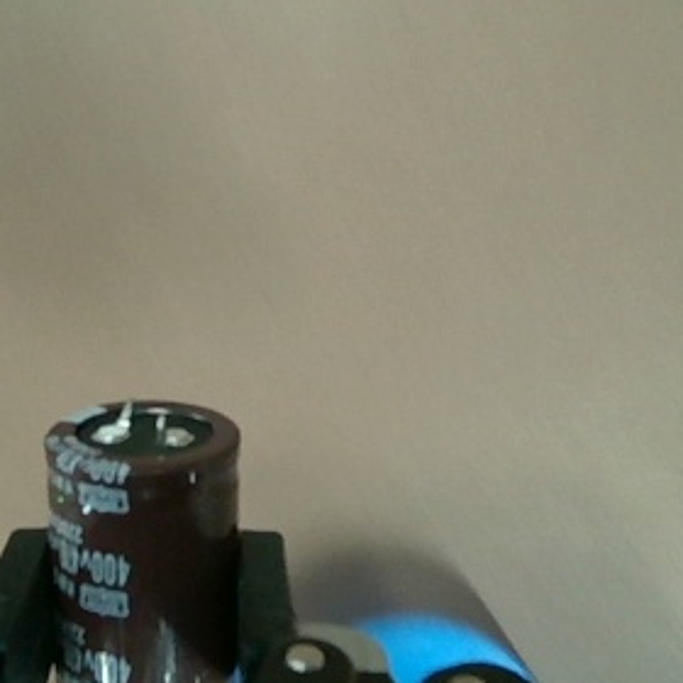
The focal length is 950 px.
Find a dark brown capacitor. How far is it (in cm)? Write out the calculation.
Position in the image: (140, 574)
Opposite edges: (54, 574), (237, 574)
Span in the image = 237 - 54 = 183 px
True span ≈ 2.7 cm
Depth = focal length * true span / span in the image = 950 * 2.7 / 183 = 14.0 cm
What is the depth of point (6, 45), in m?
0.292
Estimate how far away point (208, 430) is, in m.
0.144
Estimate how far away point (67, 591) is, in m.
0.138
